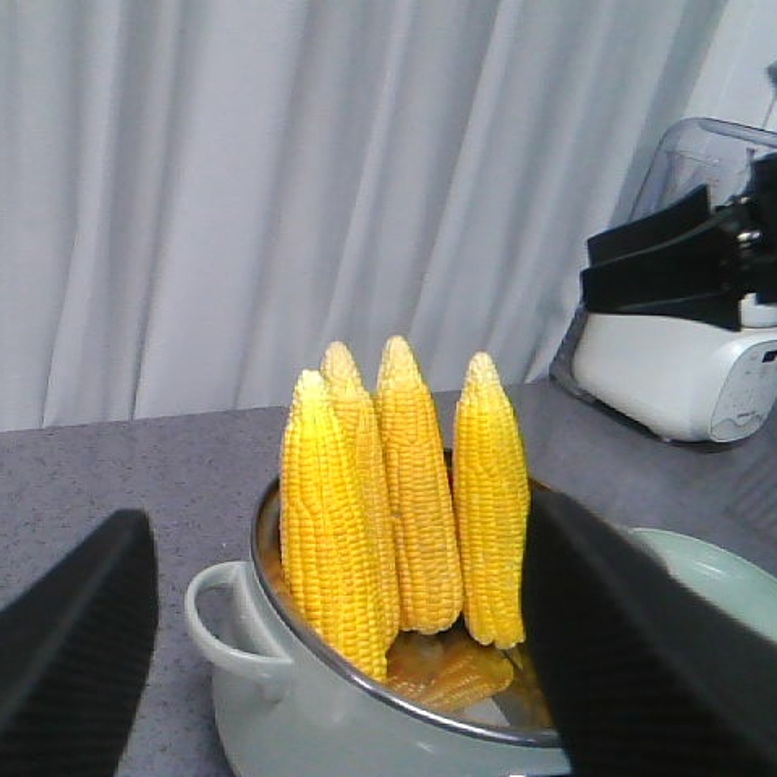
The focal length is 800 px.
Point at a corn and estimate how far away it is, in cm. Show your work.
Position in the image: (491, 476)
Opposite edges: (491, 360), (491, 643)
Span in the image = 643 - 360 = 283 px
Physical span ≈ 17.4 cm
Distance = focal length × physical span / span in the image = 800 × 17.4 / 283 = 49.2 cm
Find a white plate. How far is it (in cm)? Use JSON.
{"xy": [747, 591], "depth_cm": 68.5}
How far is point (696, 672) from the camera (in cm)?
7.3
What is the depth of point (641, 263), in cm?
39.5
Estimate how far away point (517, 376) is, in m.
1.040
